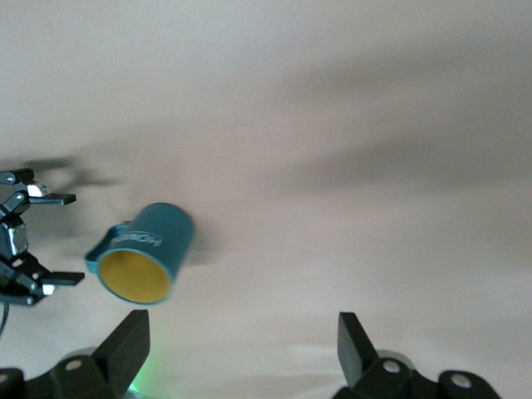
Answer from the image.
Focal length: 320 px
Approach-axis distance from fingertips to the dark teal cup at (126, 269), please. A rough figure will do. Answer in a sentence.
In the gripper's forward direction, the gap from the tips to the dark teal cup at (126, 269) measures 19 cm.
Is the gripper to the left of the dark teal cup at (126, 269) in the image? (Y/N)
N
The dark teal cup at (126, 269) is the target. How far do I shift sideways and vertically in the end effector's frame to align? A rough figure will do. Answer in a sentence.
To line the gripper up with the dark teal cup at (126, 269) in its own frame, it should move 14 cm to the left and 4 cm down.
